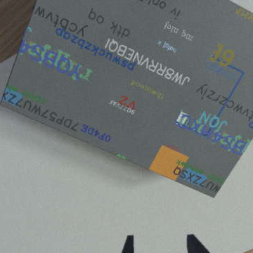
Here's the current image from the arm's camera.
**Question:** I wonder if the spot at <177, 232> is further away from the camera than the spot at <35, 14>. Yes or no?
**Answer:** yes

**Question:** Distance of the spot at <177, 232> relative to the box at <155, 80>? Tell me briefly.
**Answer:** Looks like 143 millimetres.

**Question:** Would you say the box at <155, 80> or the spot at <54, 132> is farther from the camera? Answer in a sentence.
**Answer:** That would be the spot at <54, 132>.

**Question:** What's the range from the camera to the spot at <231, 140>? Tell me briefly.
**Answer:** 175 millimetres.

